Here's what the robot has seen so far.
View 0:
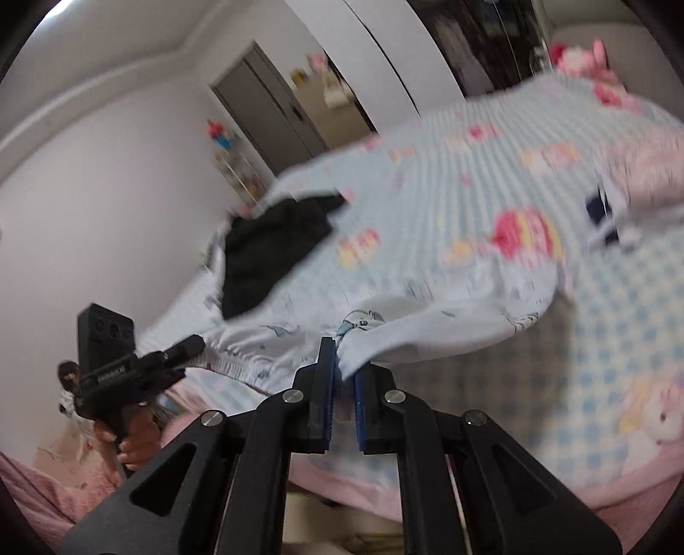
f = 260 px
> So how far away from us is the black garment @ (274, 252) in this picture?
0.66 metres.
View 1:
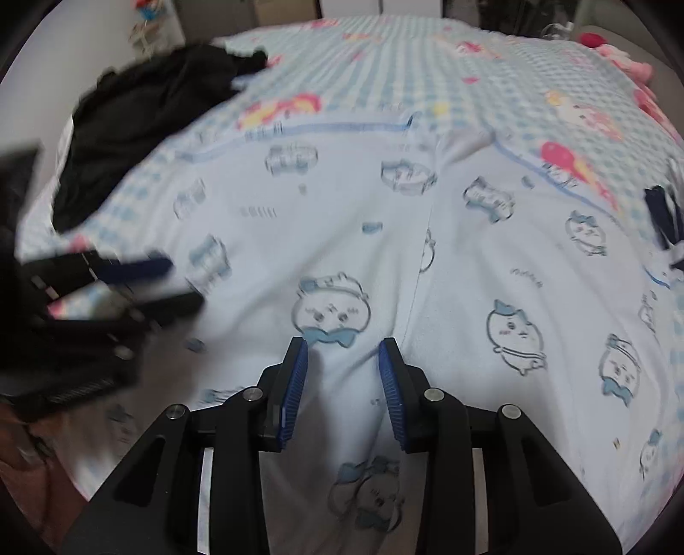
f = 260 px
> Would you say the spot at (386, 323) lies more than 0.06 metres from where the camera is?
Yes.
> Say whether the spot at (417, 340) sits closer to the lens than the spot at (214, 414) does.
No.
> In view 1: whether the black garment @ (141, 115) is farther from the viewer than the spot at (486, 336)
Yes.
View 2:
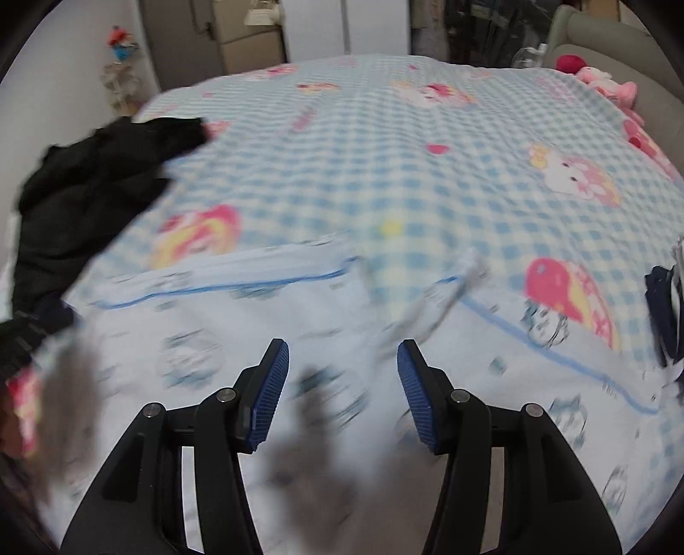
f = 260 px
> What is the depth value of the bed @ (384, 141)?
0.31 metres.
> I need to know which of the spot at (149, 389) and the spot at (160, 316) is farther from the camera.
The spot at (160, 316).
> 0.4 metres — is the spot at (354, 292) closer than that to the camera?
Yes.
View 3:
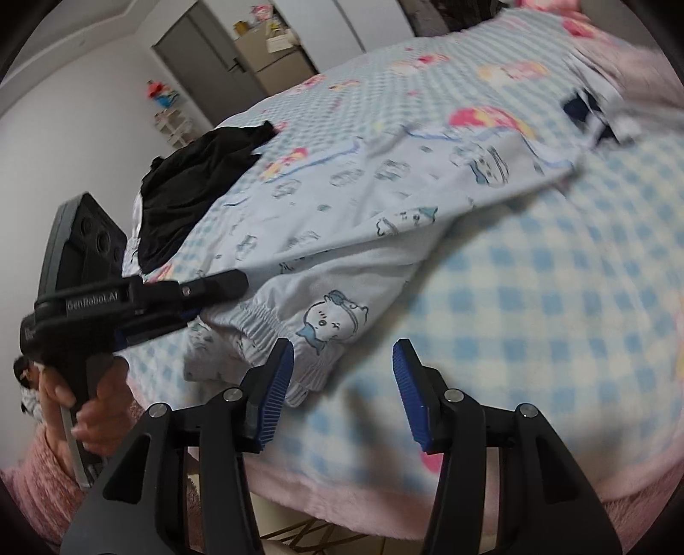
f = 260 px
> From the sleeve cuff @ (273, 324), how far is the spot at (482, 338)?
0.12 metres.
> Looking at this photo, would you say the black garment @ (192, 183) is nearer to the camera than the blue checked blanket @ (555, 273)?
No.
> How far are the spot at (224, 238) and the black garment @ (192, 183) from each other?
0.24 metres.
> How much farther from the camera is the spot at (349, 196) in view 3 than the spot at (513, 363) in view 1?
0.18 metres.
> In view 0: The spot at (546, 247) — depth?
0.29 metres.
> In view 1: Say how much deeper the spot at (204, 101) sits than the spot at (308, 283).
0.14 metres.
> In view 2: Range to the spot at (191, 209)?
0.26 metres.
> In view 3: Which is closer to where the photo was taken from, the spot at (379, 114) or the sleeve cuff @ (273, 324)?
The sleeve cuff @ (273, 324).
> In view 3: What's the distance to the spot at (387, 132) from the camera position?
0.34 metres.
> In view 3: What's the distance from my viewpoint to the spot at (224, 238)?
0.37 metres.
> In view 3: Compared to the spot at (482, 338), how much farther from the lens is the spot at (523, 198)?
0.03 metres.
